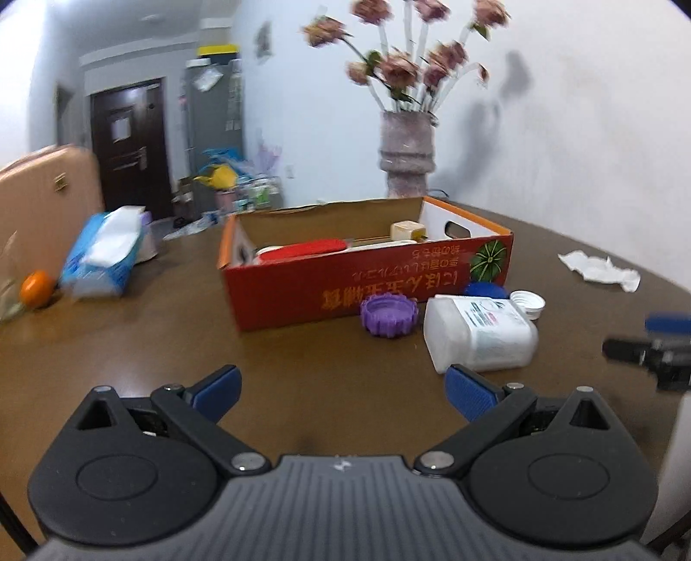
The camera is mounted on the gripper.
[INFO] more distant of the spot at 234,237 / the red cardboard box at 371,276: spot at 234,237
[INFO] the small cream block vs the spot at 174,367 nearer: spot at 174,367
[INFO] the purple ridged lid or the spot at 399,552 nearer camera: spot at 399,552
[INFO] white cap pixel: 527,302
